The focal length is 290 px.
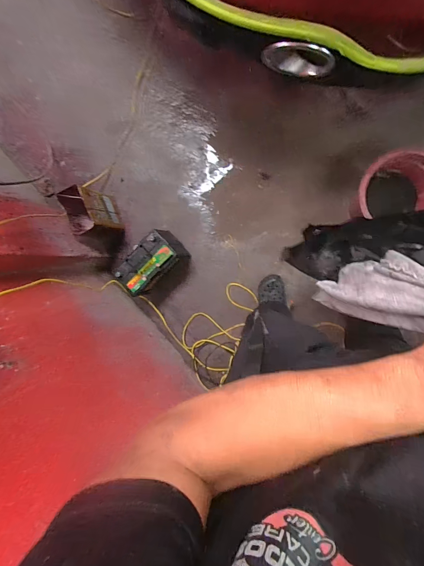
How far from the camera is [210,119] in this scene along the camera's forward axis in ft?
4.062

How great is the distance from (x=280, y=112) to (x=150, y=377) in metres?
1.137

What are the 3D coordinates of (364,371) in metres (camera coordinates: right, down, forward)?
(0.130, 0.075, 0.251)

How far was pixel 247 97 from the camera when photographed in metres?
1.162

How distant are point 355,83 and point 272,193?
1.548 feet

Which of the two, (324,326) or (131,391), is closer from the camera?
(131,391)

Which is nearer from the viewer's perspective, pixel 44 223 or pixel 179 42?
pixel 44 223

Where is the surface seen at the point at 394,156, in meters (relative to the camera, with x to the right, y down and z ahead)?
(0.590, -0.410, 0.954)

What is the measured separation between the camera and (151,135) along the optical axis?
1.286 m

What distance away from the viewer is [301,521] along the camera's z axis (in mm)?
166

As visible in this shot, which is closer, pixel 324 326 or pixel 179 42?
pixel 324 326

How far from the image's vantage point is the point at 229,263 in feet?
4.296

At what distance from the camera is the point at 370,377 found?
0.246 metres

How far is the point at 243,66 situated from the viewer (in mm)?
1130

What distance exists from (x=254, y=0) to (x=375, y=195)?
0.695 meters

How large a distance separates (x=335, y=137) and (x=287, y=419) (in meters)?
1.222

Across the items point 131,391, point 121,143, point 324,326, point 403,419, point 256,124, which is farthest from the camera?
point 121,143

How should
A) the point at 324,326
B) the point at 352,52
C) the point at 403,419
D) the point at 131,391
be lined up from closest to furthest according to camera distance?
the point at 403,419, the point at 352,52, the point at 131,391, the point at 324,326

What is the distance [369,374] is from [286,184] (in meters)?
1.111

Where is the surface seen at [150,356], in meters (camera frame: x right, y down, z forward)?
(-0.245, 0.291, 1.174)

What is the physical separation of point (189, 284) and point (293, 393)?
1080mm

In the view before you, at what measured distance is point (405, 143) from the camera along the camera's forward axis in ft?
3.781

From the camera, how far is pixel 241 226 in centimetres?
128.6
